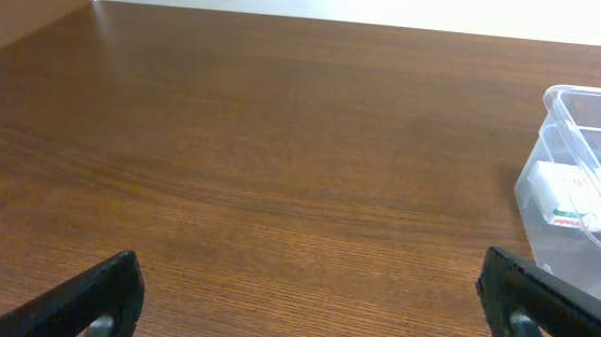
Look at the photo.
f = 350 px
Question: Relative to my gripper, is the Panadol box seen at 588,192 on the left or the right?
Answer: Right.

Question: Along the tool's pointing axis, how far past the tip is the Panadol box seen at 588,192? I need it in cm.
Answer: 9.1 centimetres.

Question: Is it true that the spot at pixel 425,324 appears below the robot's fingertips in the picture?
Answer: Yes.

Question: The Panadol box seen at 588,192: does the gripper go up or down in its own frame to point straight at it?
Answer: Down.

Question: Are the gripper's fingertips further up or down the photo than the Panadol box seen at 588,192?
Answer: Down.

